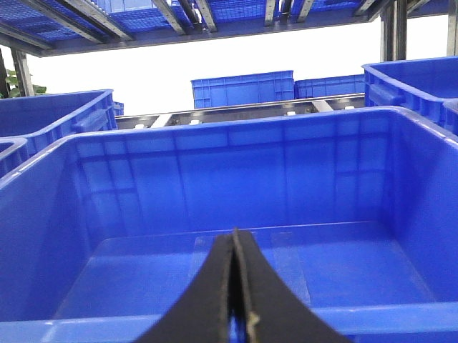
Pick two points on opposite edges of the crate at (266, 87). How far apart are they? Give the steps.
Physical size ≈ 42.2 cm
Edges: (193, 94), (293, 84)
Size in the image = sqrt((293 - 193)^2 + (94 - 84)^2) = 100 px
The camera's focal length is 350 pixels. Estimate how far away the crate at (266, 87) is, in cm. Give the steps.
Depth = focal length * physical size / size in the image = 350 * 42.2 / 100 = 147.7 cm
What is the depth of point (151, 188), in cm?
47.9
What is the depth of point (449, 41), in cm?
121.7
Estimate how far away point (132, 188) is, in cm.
48.0
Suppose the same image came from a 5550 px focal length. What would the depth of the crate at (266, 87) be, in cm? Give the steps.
Depth = focal length * physical size / size in the image = 5550 * 42.2 / 100 = 2342.1 cm
